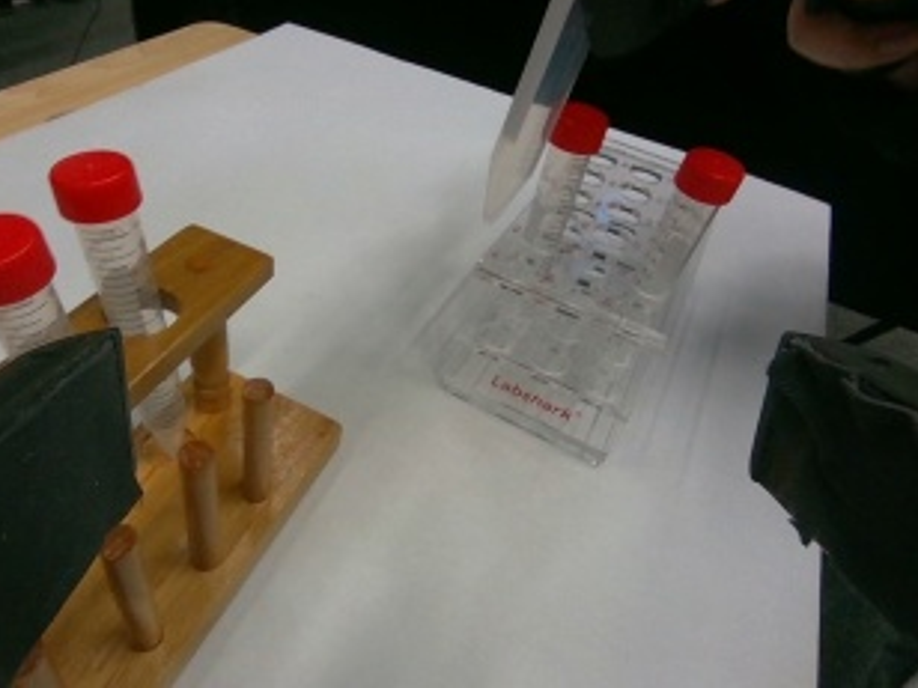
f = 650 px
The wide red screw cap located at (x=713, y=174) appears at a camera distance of 21.9 centimetres.
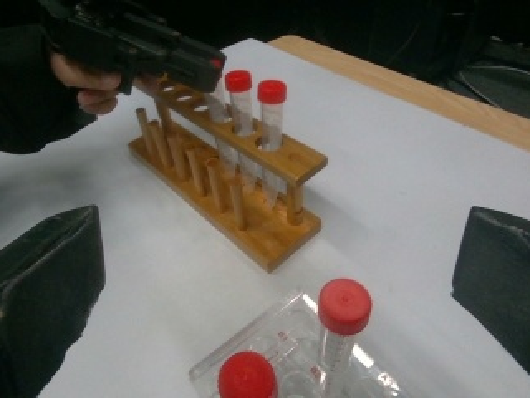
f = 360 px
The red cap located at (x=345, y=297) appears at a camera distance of 14.4 centimetres.
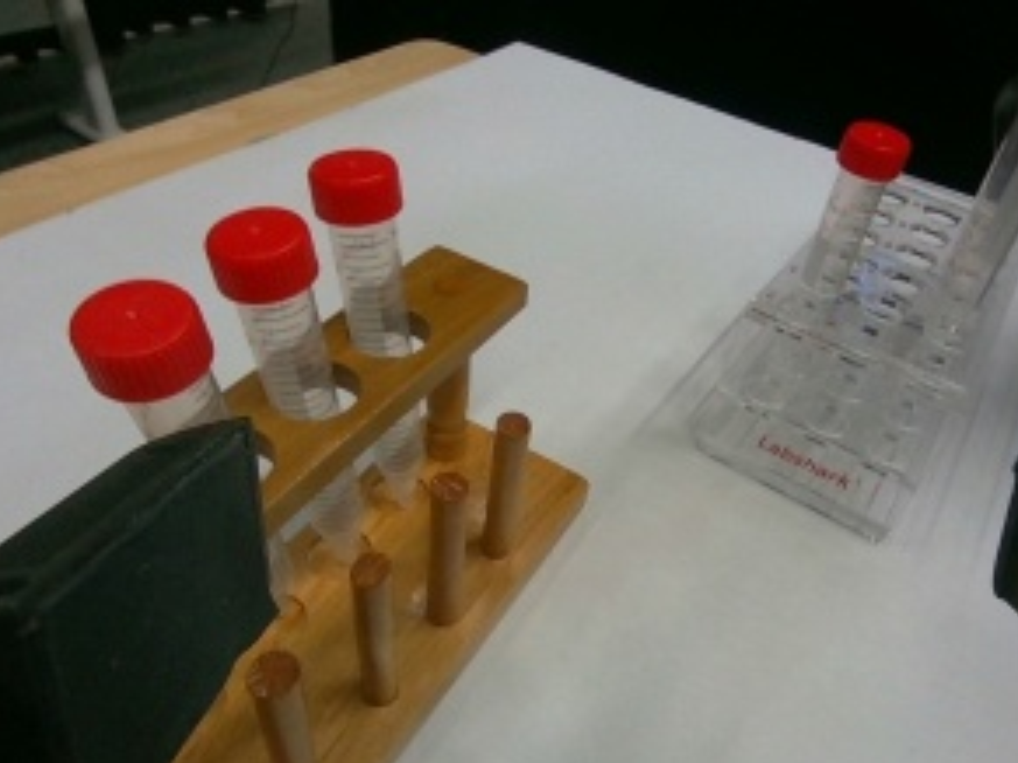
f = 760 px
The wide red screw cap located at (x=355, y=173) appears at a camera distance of 17.3 centimetres.
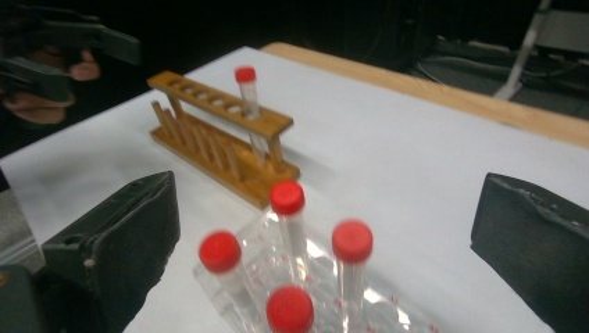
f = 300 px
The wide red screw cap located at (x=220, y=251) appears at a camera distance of 15.4 centimetres.
